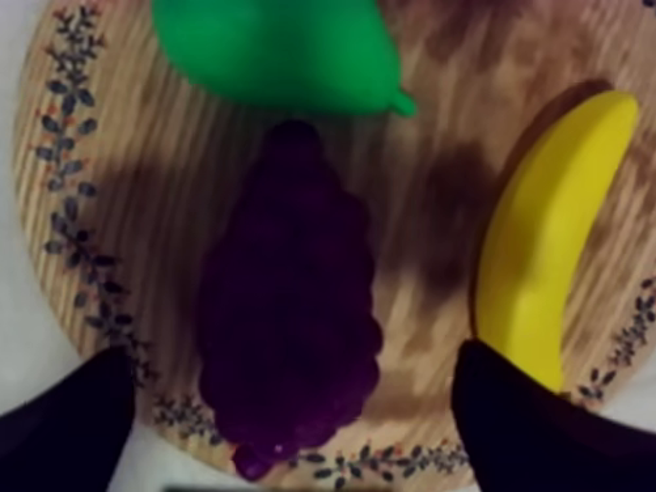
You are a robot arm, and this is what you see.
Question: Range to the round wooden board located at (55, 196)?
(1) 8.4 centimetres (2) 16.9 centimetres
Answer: 2

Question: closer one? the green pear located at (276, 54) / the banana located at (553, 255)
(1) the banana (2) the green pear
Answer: 2

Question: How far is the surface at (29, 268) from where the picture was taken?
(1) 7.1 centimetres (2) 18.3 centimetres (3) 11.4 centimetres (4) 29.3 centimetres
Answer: 2

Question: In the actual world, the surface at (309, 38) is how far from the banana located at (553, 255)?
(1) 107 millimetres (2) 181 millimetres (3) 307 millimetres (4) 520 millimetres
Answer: 1

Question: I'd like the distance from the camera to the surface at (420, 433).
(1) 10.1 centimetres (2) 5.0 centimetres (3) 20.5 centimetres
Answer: 3

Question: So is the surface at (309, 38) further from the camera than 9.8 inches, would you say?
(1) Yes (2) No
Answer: 2

